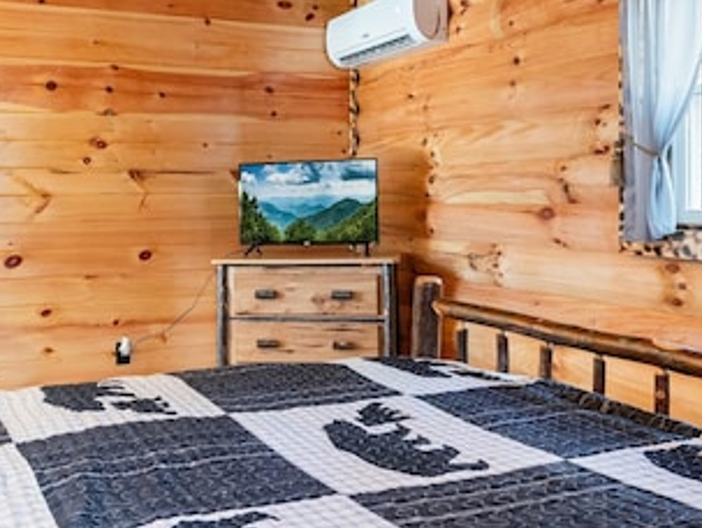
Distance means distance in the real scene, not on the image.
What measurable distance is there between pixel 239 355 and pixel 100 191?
106cm

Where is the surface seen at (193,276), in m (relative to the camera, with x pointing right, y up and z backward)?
(-0.82, -0.06, -3.97)

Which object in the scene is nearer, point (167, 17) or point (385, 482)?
point (385, 482)

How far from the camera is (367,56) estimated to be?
376 centimetres

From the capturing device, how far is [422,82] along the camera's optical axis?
379 cm

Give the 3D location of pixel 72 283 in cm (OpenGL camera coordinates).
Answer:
(-136, -10, -366)

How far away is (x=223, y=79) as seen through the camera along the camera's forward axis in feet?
12.9

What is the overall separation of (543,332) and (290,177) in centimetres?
176

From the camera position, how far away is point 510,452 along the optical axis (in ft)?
5.04

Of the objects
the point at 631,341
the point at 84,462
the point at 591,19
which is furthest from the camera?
the point at 591,19

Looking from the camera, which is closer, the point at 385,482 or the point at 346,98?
the point at 385,482

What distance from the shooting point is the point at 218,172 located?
3986mm

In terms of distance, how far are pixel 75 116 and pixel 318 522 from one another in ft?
9.63

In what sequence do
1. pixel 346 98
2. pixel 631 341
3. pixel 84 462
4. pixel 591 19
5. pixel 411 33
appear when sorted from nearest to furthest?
1. pixel 84 462
2. pixel 631 341
3. pixel 591 19
4. pixel 411 33
5. pixel 346 98

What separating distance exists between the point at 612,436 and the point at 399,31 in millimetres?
2328

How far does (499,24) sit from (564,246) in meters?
0.98

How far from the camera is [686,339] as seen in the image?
8.71 feet

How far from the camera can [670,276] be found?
107 inches

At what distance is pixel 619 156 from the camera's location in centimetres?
275

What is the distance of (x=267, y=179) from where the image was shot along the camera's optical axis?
3633 mm

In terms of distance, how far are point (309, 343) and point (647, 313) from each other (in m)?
1.41

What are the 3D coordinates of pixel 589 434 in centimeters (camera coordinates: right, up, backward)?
(47, -33, -167)
